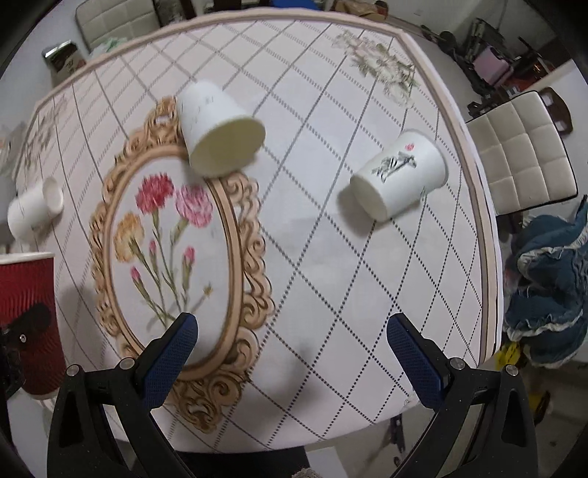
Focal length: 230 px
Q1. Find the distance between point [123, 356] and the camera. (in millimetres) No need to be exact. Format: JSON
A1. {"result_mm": 188}

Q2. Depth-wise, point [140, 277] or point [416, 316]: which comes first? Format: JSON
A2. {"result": "point [140, 277]"}

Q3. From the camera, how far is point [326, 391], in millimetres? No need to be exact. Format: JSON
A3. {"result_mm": 213}

